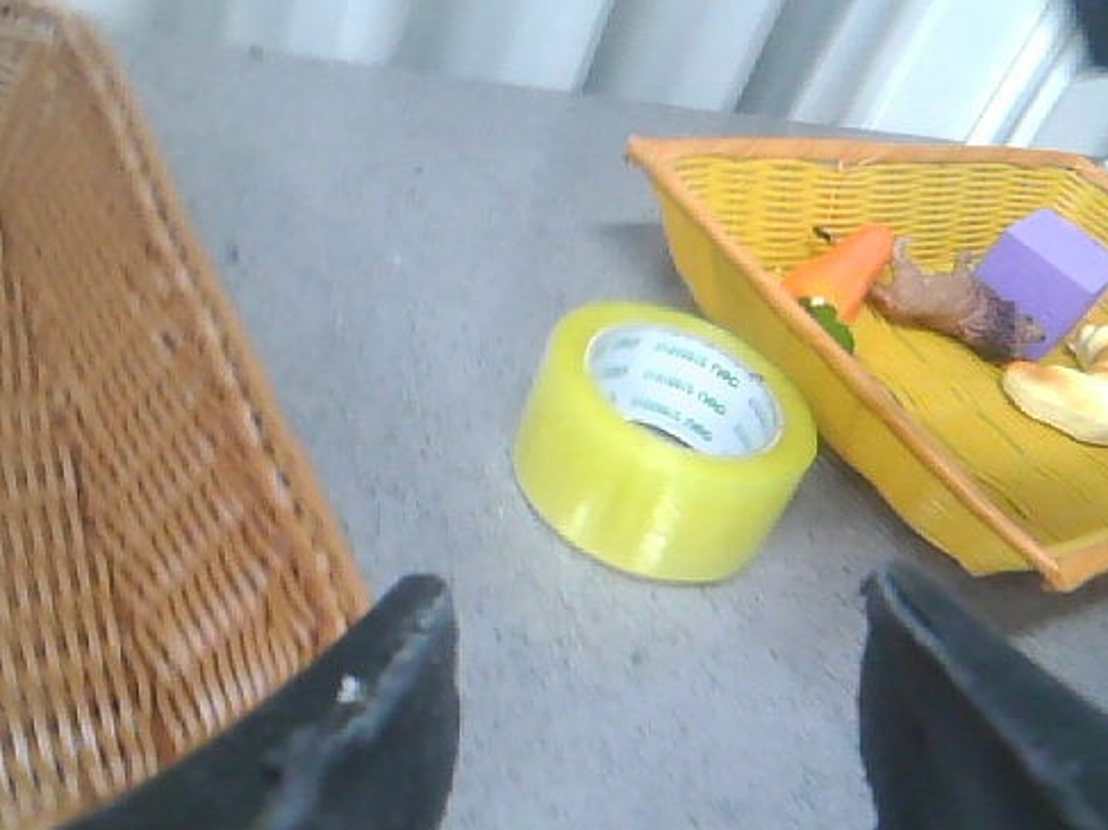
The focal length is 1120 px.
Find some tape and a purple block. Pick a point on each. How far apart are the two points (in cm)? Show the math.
Tape: pixel (665, 444), depth: about 38.6 cm
Purple block: pixel (1049, 267), depth: about 62.7 cm
Gap across the image: about 23.2 cm
Depth gap = 62.7 - 38.6 = 24.1 cm
Distance = sqrt(gap across the image^2 + depth gap^2) = sqrt(23.2^2 + 24.1^2) = 33.5 cm
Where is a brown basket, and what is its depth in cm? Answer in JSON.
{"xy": [139, 553], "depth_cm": 30.4}
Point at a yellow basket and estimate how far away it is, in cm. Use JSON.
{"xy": [954, 467], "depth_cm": 42.7}
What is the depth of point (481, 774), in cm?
32.2
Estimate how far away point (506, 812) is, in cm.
31.6
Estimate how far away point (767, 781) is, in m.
0.360
